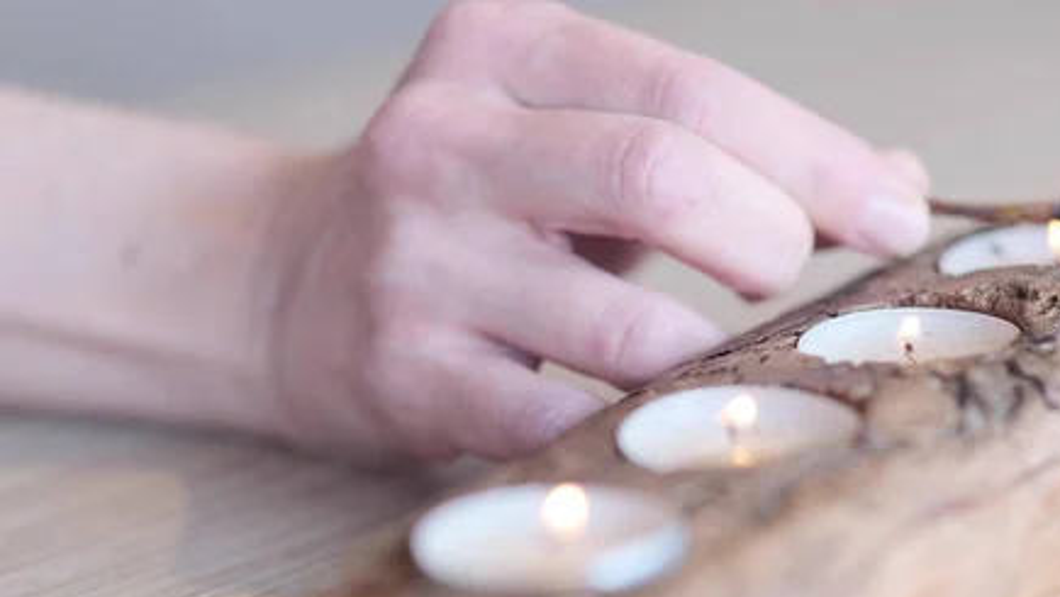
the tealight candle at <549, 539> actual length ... 4cm
